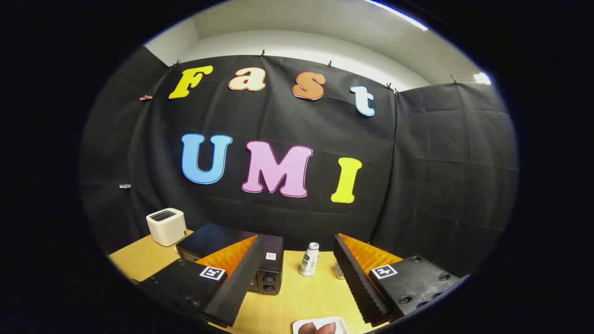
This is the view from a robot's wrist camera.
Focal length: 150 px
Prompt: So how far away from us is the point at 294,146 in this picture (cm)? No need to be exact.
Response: 80 cm from the camera.

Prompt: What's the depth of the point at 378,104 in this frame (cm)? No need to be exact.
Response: That's 89 cm.

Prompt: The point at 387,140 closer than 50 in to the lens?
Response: yes

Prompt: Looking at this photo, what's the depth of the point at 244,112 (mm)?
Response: It's roughly 738 mm from the lens.

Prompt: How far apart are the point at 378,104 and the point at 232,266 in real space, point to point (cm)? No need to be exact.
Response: Roughly 120 cm.

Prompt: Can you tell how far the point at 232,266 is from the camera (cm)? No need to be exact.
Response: 8 cm from the camera.

